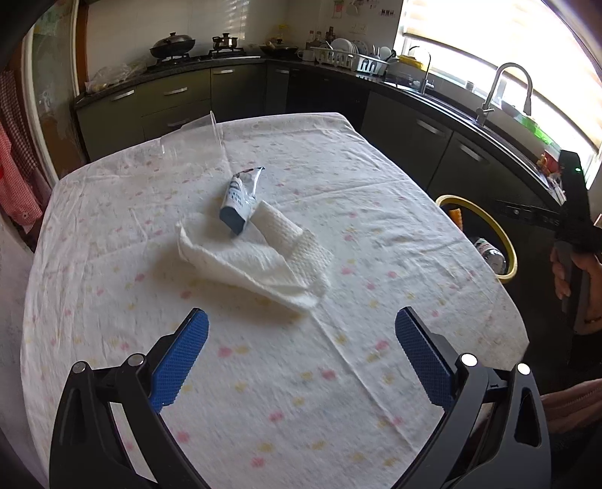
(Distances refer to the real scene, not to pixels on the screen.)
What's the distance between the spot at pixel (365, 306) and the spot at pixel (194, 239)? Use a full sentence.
From the spot at pixel (365, 306) to the spot at pixel (194, 239) it is 16.3 centimeters.
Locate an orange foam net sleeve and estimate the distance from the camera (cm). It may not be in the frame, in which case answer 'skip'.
skip
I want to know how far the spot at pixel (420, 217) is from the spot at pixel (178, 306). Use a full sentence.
The distance of the spot at pixel (420, 217) from the spot at pixel (178, 306) is about 30.0 centimeters.
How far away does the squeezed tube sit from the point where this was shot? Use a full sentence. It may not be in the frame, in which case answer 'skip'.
The depth of the squeezed tube is 21.2 centimeters.
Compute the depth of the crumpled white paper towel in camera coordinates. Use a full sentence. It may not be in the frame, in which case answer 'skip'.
Relative to the camera, the crumpled white paper towel sits at a depth of 18.1 centimeters.
